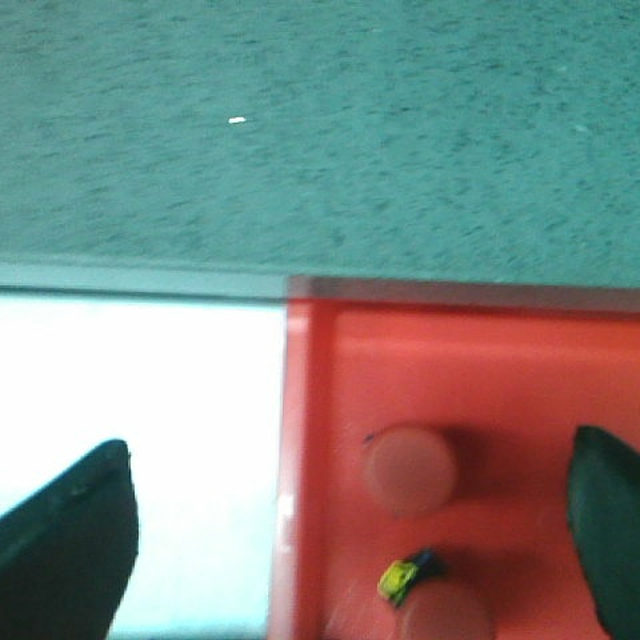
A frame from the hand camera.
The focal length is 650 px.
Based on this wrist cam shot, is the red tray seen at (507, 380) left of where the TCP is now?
no
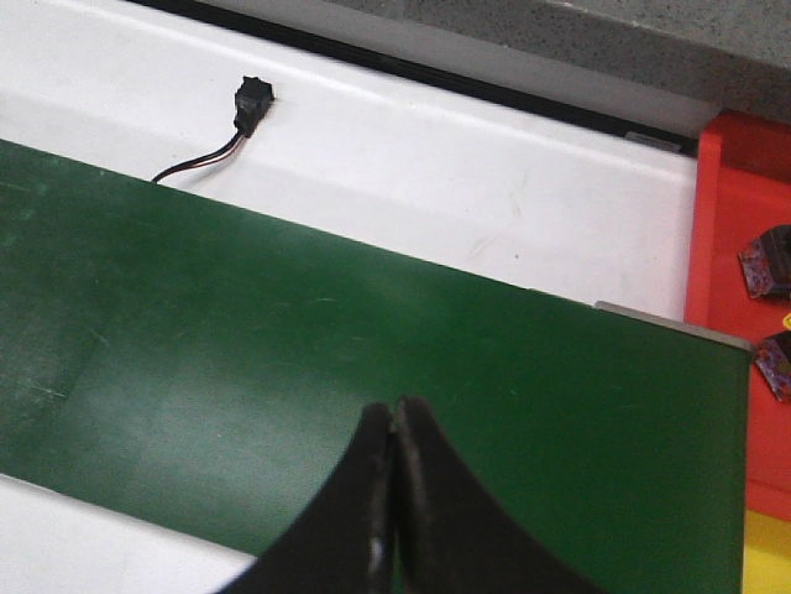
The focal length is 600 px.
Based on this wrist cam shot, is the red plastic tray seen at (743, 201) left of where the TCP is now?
no
